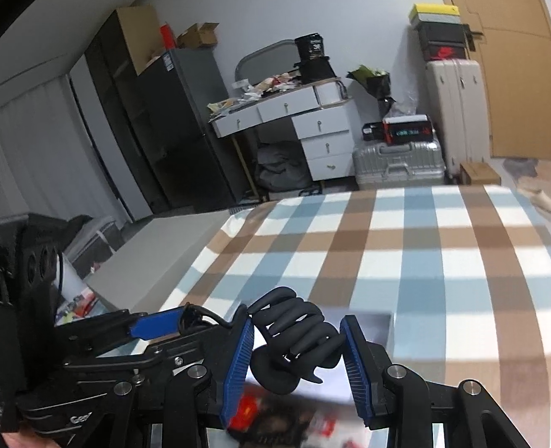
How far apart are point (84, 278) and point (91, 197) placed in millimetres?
1890

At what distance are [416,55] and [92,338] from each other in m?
2.006

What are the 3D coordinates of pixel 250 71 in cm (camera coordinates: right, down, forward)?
(-22.2, -122.9, 182.1)

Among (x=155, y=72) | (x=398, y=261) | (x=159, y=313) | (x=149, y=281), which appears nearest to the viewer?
(x=159, y=313)

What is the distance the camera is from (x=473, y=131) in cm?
102.0

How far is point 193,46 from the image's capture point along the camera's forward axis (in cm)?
171.8

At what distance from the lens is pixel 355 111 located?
158.6 centimetres

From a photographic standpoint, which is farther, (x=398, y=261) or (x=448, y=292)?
(x=398, y=261)

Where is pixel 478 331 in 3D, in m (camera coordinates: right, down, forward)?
(0.223, 0.113, 0.202)

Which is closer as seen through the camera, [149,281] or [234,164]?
[149,281]

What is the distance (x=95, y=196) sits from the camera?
2.616 metres

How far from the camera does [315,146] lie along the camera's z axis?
1.569m

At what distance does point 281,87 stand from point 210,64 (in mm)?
835

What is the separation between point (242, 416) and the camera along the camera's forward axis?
0.221m

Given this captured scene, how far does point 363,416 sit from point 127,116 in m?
2.786

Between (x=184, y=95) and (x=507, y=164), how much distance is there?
7.741 feet

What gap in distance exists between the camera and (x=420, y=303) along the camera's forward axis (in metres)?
0.272

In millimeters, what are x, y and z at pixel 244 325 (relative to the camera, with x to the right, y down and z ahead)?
(-14, 43, 104)

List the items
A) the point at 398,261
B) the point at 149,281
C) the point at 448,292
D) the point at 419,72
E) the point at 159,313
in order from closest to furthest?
1. the point at 159,313
2. the point at 448,292
3. the point at 398,261
4. the point at 149,281
5. the point at 419,72

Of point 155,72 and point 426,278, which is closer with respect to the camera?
point 426,278

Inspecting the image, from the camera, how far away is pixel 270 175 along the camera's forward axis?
1.931m

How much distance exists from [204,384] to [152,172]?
106.10 inches

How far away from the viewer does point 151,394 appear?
0.063 m
